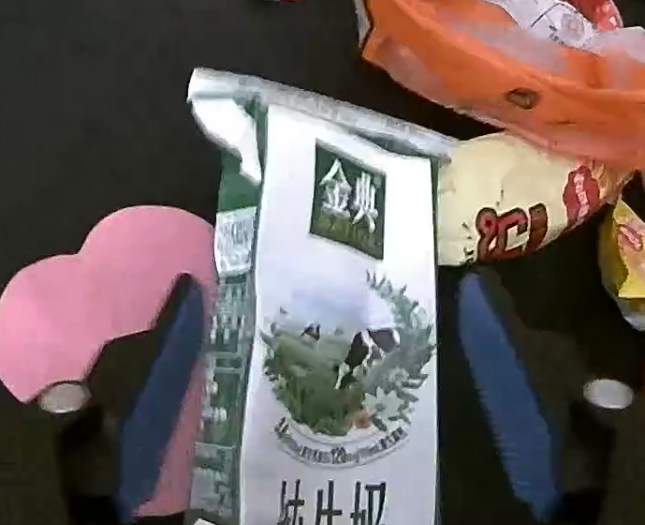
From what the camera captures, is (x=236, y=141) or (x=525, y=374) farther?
(x=236, y=141)

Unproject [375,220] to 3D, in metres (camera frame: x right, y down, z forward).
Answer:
(0.014, -0.011, 0.154)

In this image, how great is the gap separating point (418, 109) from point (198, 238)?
0.395ft

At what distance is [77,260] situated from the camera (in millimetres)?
150

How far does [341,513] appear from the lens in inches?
4.96

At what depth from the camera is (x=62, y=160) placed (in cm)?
16.0

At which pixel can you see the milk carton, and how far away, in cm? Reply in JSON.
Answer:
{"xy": [328, 375], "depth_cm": 13.3}

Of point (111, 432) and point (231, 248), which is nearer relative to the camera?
point (111, 432)

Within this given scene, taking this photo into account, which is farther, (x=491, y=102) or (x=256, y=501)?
(x=491, y=102)

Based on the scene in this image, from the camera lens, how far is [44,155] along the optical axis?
15.8 cm

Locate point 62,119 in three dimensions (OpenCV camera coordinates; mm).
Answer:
(-83, -42, 166)

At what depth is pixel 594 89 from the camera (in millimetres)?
186

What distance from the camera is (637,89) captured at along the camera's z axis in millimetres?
186

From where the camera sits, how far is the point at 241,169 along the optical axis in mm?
140

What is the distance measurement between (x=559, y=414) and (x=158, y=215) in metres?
0.128

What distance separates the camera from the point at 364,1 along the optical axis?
188mm

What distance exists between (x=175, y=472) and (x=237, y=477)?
0.085ft

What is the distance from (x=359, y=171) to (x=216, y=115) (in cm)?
4.1
